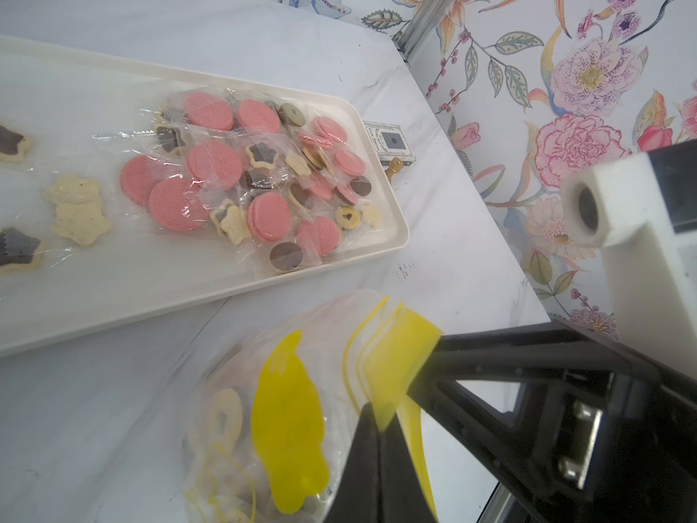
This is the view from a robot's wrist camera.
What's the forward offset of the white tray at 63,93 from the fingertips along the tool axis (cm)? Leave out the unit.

20.8

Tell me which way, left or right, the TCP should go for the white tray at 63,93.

left

